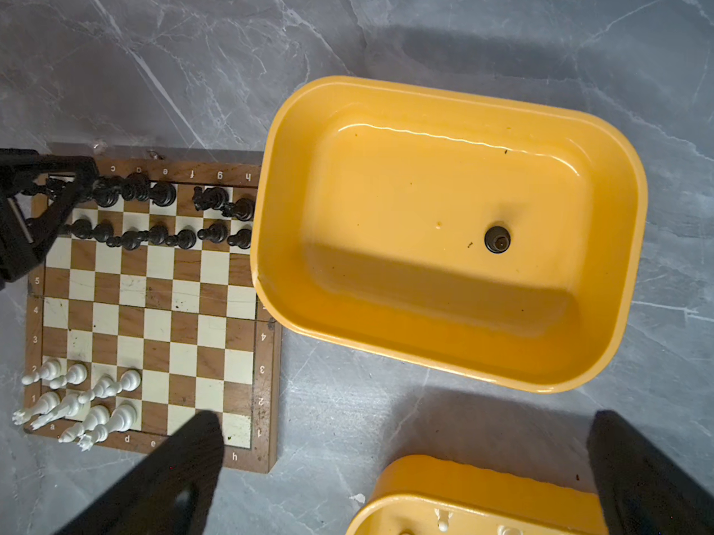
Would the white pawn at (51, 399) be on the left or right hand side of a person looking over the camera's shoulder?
left
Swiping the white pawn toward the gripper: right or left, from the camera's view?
right
